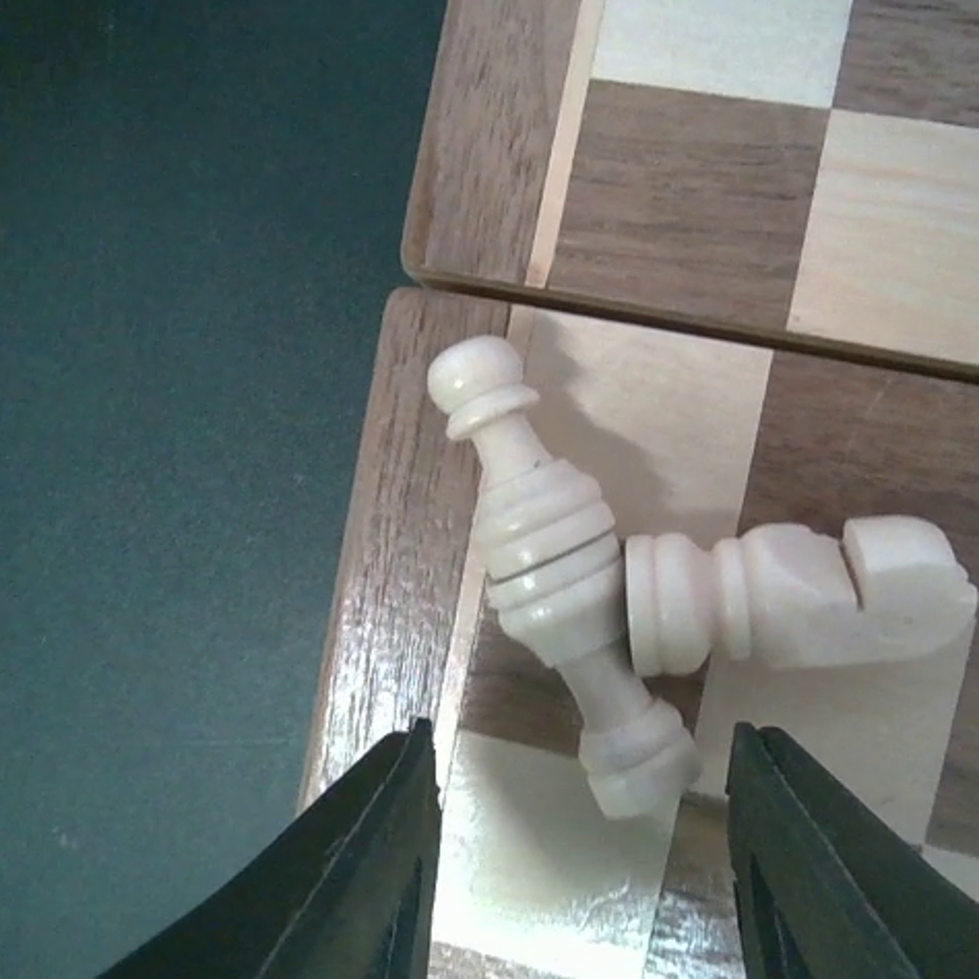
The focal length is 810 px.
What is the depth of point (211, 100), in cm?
13.8
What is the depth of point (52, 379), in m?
0.144
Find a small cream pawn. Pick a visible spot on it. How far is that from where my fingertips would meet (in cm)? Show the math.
Where the fingertips would meet: at (583, 771), depth ≈ 9.6 cm
Small cream pawn: at (542, 527), depth ≈ 9.2 cm
Forward = object depth - fingertip depth = 9.2 - 9.6 = -0.4 cm
Right of the fingertips ≈ -0.5 cm
Down from the fingertips ≈ -2.9 cm
Total distance = √(forward² + right² + down²) = √((-0.4)² + (-0.5)² + (-2.9)²) = 3.0 cm
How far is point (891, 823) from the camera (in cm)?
10.1
